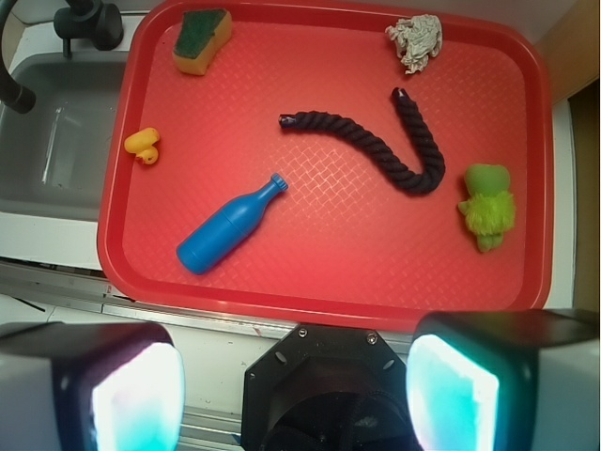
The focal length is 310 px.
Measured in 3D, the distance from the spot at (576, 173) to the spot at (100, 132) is 494 millimetres.
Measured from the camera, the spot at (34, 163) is 312 millimetres away.
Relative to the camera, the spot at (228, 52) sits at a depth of 307 millimetres.
